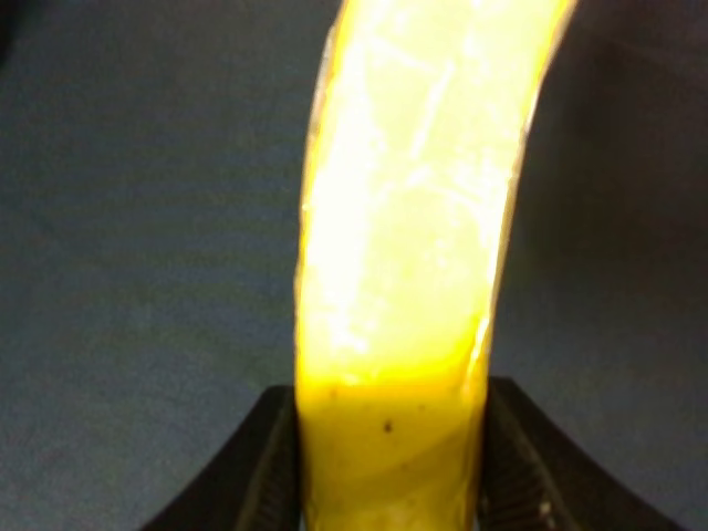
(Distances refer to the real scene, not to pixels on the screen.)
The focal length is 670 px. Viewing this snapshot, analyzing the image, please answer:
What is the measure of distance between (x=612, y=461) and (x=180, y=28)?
27.8 cm

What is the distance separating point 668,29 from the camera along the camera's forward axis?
306 millimetres

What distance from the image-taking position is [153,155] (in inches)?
12.48

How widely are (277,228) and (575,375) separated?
150 millimetres

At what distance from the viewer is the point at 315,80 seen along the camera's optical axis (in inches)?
12.41

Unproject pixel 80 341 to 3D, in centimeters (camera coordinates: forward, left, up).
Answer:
(31.5, 12.7, -3.7)

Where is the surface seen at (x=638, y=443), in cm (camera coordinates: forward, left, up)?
(29.7, -12.5, -7.9)

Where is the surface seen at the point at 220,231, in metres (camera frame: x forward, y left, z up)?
(0.313, 0.062, 0.014)

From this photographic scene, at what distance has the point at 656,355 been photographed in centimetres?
29.9

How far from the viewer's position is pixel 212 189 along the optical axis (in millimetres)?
315

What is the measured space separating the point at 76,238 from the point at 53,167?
35 mm

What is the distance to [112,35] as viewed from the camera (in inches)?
12.64

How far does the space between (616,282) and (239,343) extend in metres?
0.172

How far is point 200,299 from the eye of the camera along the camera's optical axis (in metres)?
0.312

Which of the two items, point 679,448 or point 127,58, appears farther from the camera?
point 127,58

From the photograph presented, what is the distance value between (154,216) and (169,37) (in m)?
0.085

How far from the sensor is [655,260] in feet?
0.988

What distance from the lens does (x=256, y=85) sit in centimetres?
31.6

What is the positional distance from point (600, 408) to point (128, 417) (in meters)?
0.212
